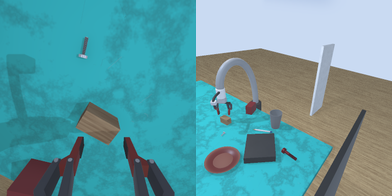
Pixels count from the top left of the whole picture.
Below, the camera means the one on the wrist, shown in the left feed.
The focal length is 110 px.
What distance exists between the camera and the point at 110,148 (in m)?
0.24

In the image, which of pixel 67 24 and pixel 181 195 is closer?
pixel 67 24

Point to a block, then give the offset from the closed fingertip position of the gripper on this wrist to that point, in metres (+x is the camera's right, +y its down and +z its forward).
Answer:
(98, 123), offset (-0.007, -0.023, 0.013)

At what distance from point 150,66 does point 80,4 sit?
5.73 inches

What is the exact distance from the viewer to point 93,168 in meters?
0.26

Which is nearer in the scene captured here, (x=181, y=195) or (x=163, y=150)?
(x=163, y=150)

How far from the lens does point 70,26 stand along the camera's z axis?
18.0 centimetres

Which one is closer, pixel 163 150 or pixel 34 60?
pixel 34 60

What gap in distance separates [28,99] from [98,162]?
0.20m

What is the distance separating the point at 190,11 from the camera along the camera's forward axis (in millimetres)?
164

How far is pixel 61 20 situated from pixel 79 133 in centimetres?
20.3

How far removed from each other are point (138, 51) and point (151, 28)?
0.04m

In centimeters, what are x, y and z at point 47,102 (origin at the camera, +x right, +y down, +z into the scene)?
(-9.6, 0.9, 22.1)

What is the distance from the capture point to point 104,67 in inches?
7.70

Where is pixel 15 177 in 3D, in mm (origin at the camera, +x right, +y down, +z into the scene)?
(-200, 193, 283)

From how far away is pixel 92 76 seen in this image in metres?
0.20

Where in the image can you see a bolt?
(84, 48)

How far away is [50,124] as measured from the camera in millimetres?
234

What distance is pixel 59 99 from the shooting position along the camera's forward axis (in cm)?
21.7
